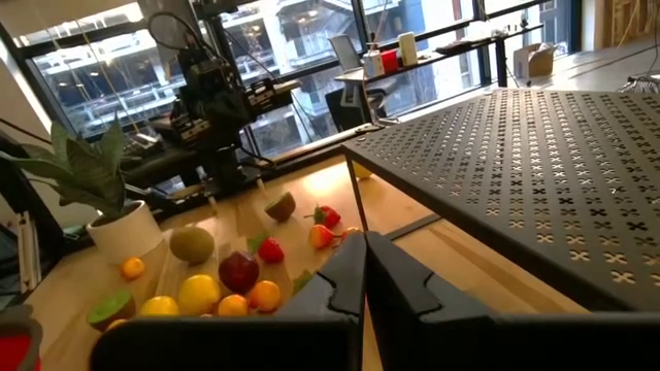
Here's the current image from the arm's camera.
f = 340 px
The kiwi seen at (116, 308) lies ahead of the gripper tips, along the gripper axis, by 8.3 inches.
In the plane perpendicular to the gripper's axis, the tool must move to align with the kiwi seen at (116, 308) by 10.4 inches left and 8.3 inches down.
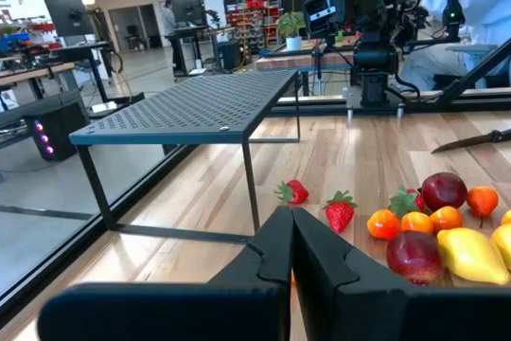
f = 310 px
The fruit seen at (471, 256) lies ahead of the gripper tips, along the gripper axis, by 5.1 inches.
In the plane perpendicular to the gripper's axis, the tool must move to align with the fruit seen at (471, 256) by 6.8 inches right and 4.1 inches down.
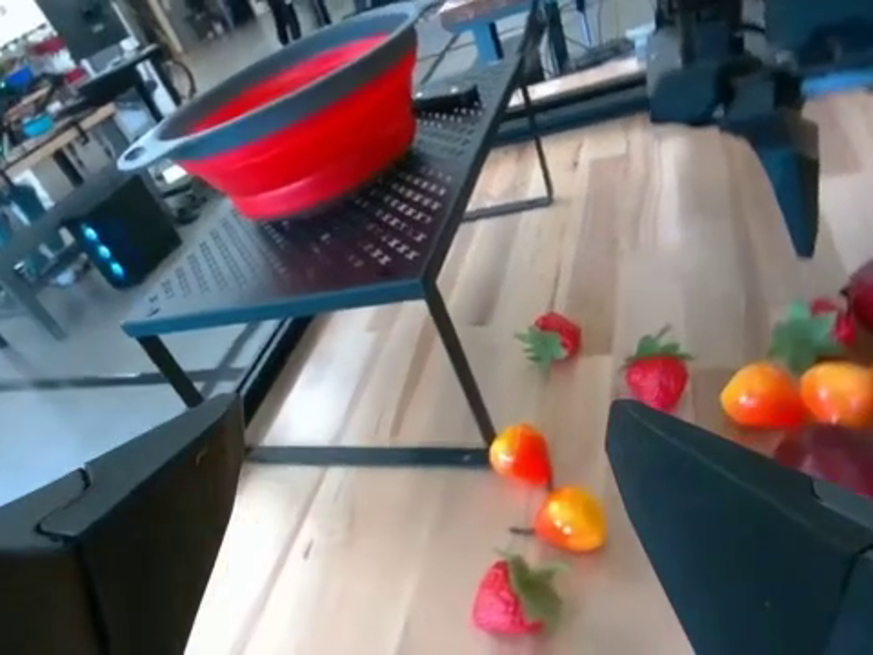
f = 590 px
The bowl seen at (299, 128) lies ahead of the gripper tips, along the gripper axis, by 9.9 inches.
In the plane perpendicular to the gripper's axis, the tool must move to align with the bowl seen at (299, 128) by 2.2 inches left and 2.0 inches up.
